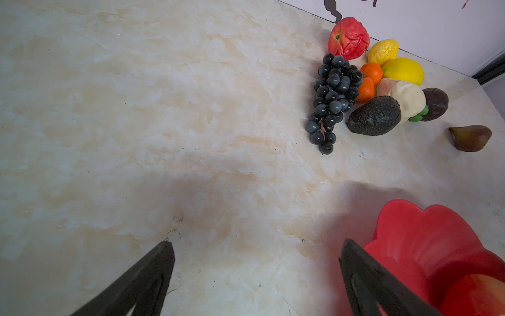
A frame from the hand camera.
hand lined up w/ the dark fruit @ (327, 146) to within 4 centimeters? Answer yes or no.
No
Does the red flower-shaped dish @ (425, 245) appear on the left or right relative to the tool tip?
Right
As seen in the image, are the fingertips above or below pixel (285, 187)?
Below
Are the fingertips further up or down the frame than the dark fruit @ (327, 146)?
Down
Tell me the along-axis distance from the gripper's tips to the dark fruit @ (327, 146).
Approximately 17.0 centimeters
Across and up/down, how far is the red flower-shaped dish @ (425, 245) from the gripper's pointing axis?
22.5 centimeters right, 12.1 centimeters down
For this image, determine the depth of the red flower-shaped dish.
Approximately 23.2 centimeters
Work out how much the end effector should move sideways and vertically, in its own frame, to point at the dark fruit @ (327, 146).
10.6 centimeters right, 2.2 centimeters down
